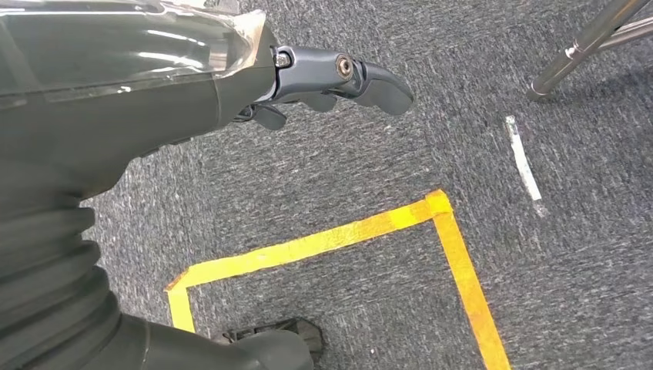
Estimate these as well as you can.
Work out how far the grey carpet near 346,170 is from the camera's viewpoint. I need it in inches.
19.2 in
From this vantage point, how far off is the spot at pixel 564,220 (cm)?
44.1 cm
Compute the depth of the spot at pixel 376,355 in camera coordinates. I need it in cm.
43.3 cm
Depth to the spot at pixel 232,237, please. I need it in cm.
48.1 cm
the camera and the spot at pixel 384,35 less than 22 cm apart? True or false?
false
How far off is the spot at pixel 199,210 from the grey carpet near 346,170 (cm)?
22.5 cm
